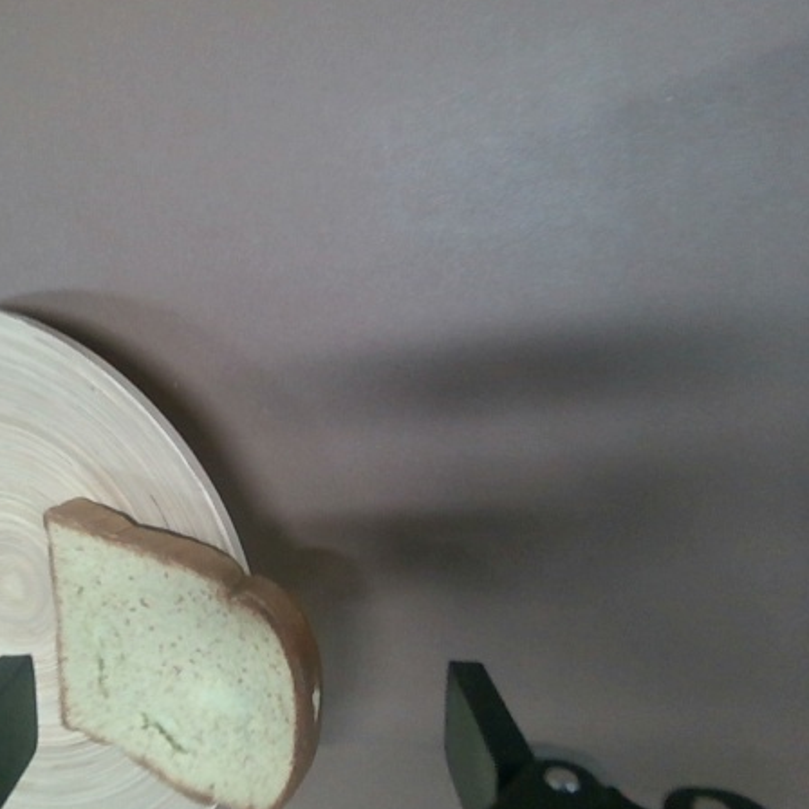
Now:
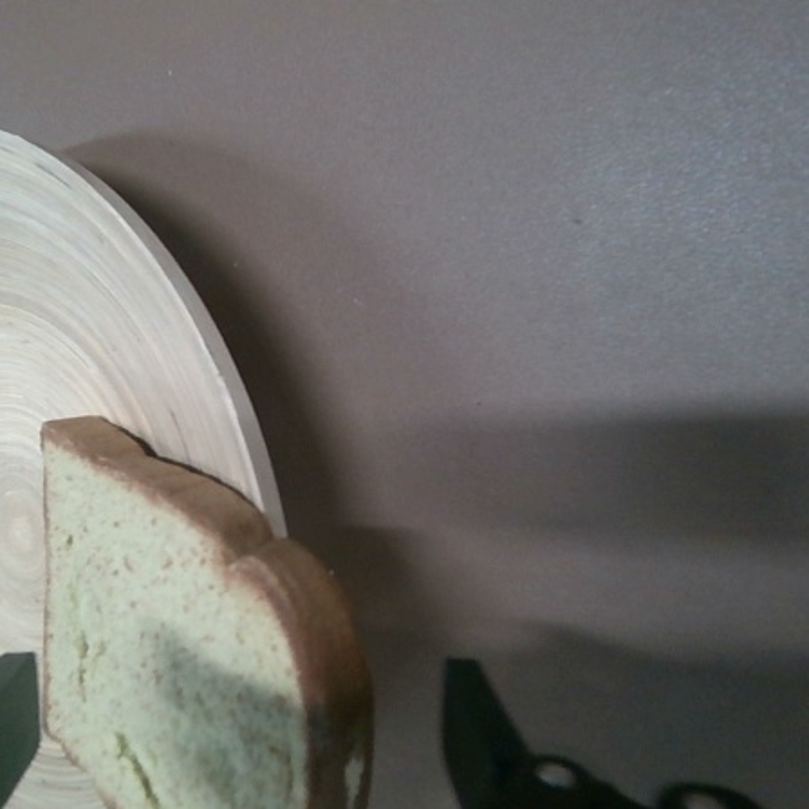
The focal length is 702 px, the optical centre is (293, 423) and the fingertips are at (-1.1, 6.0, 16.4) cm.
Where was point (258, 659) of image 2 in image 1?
[256, 647]
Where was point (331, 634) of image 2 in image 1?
[296, 626]
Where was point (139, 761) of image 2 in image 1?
[163, 726]
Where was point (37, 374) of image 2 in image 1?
[20, 469]
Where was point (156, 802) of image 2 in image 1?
[180, 748]
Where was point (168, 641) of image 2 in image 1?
[185, 647]
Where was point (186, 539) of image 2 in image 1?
[196, 584]
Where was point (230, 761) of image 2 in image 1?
[240, 709]
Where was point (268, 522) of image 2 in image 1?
[239, 565]
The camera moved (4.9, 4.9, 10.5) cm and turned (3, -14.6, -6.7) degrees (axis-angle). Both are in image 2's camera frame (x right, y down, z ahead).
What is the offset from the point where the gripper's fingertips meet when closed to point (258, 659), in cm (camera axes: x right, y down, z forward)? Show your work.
Match in image 1: (256, 647)
Lens distortion: small
With the camera's turn undone = (256, 647) rotated by (-3, 14.6, 6.7) degrees = (408, 697)
Shift in x = 408 − 258 = 150 px
Pixels from centre = 408 − 293 = 115 px
Depth = (focal length × move right − pixels from centre × move ahead) / shift = (702 × 4.9 − 115 × 10.5) / 150 = (3439.8 − 1207.5) / 150 = 2232.3 / 150 = 14.9 cm
Right of the camera = (x − centre x) × depth / focal length = (258 − 293) × 14.9 / 702 = -0.7 cm
Down from the camera = (y − centre y) × depth / focal length = (659 − 423) × 14.9 / 702 = 5.0 cm
From the fingertips = (right, down, depth) − fingertips = (-0.7, 5.0, 14.9) − (-1.1, 6.0, 16.4) = (0.4, -1.0, -1.5) cm
Between the fingers? maybe
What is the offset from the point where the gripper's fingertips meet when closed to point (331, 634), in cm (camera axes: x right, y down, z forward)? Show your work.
Match in image 1: (296, 626)
Lens distortion: small
With the camera's turn undone = (296, 626) rotated by (-3, 14.6, 6.7) degrees = (453, 683)
Shift in x = 453 − 331 = 122 px
Pixels from centre = 453 − 293 = 160 px
Depth = (focal length × move right − pixels from centre × move ahead) / shift = (702 × 4.9 − 160 × 10.5) / 122 = (3439.8 − 1680) / 122 = 1759.8 / 122 = 14.4 cm
Right of the camera = (x − centre x) × depth / focal length = (331 − 293) × 14.4 / 702 = 0.8 cm
Down from the camera = (y − centre y) × depth / focal length = (634 − 423) × 14.4 / 702 = 4.3 cm
From the fingertips = (right, down, depth) − fingertips = (0.8, 4.3, 14.4) − (-1.1, 6.0, 16.4) = (1.9, -1.7, -2.0) cm
Between the fingers? no
